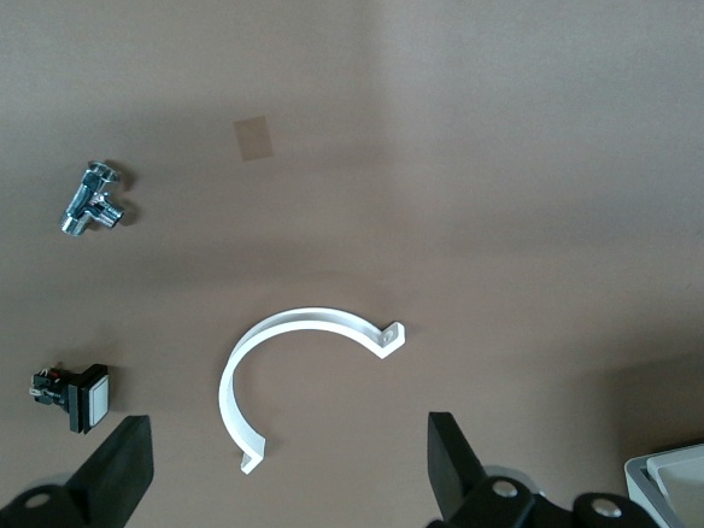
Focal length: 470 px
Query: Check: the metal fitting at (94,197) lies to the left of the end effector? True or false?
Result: true
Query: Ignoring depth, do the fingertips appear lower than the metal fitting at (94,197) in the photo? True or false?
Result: true
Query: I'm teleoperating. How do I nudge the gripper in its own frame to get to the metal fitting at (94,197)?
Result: left 0.161 meters, up 0.083 meters, forward 0.194 meters
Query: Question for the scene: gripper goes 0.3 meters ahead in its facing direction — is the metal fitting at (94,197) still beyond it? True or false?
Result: false
